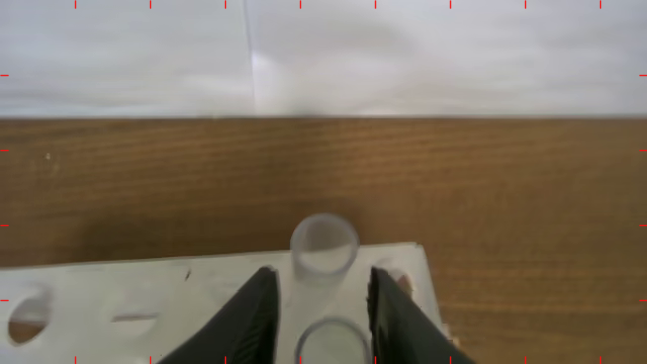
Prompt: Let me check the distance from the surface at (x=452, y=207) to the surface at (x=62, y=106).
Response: 30.3 cm

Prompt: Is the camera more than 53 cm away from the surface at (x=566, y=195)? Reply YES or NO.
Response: NO

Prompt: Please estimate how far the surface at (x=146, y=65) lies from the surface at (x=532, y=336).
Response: 30.6 cm

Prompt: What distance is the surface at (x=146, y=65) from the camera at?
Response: 22.3 cm

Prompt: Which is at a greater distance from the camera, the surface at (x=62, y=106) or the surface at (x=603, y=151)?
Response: The surface at (x=603, y=151)

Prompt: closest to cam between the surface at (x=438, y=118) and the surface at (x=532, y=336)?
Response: The surface at (x=532, y=336)

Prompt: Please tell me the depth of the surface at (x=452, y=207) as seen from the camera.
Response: 24.5 cm

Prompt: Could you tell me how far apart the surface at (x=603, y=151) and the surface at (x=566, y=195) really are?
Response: 7.1 cm

